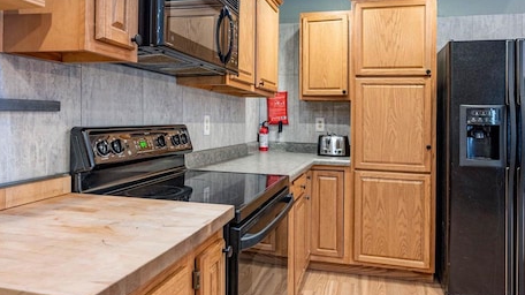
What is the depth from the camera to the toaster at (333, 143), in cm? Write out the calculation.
Edges: (317, 145), (349, 145)
Physical span across the line of sight ≈ 27.1 cm
Apparent span = 349 - 317 = 32 px
Focal length ≈ 360 px
Distance from the camera = focal length × physical span / apparent span = 360 × 27.1 / 32 = 304.9 cm
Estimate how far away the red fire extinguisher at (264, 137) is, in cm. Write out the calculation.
Edges: (263, 121), (263, 151)
Physical span across the line of sight ≈ 27.3 cm
Apparent span = 151 - 121 = 30 px
Distance from the camera = focal length × physical span / apparent span = 360 × 27.3 / 30 = 327.6 cm
